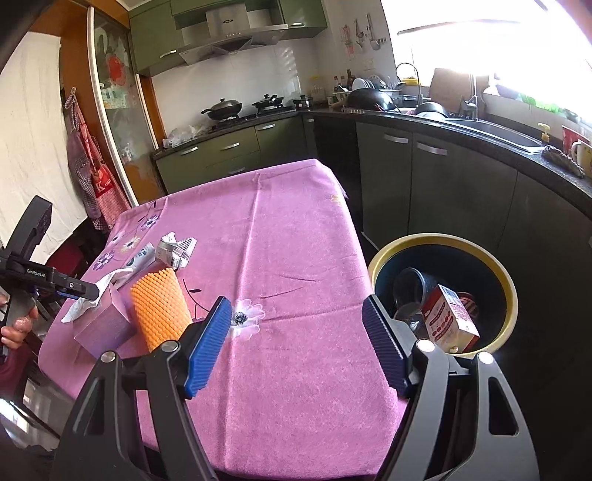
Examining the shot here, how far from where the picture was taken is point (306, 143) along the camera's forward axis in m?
1.80

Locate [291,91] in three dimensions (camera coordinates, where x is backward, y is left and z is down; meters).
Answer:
(-1.958, 0.017, -1.560)

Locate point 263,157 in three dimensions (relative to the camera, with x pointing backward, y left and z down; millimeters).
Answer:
(-1792, 241, -719)

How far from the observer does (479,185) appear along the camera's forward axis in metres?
0.44

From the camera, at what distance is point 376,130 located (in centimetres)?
81.8

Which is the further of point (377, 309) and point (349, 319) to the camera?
point (349, 319)

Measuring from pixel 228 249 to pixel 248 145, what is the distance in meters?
1.62

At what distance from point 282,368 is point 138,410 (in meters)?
0.16

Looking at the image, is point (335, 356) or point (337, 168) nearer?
point (335, 356)

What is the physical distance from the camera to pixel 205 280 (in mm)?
283

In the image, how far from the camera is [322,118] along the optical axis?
129.5 cm

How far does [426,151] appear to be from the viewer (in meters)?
0.60

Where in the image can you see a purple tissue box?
[101,326]

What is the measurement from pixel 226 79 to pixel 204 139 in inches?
31.41

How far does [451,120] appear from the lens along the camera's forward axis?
24.58 inches

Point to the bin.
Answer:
[507,292]

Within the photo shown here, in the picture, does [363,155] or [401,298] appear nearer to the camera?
[401,298]

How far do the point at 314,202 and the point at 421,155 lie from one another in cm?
50.4

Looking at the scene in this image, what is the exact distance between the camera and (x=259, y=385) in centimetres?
16.1
